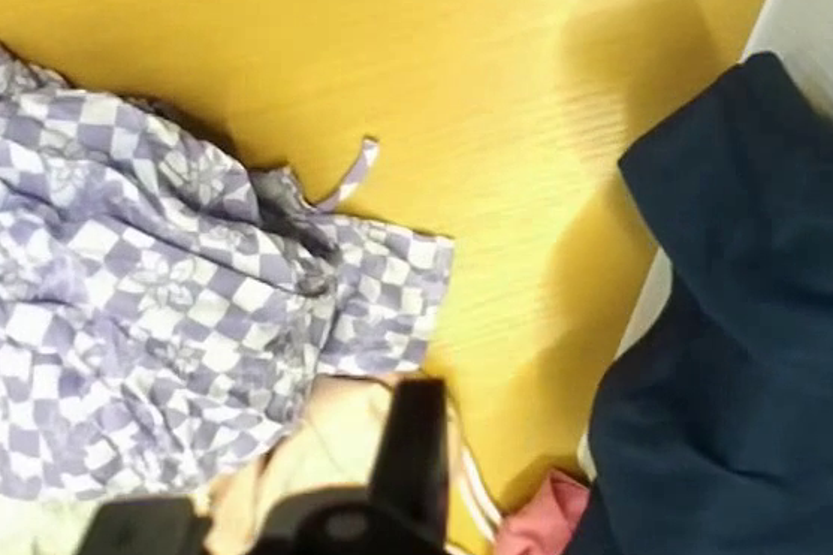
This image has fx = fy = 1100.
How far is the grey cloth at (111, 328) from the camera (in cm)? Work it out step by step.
Physical size ≈ 19.1 cm
Opposite edges: (63, 496), (171, 121)
Size in the image = √((171 - 63)² + (496 - 121)²) = 390 px
Depth = focal length × physical size / size in the image = 1100 × 19.1 / 390 = 53.9 cm
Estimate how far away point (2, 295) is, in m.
0.494
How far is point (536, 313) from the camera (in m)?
0.631
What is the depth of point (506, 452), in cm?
67.7
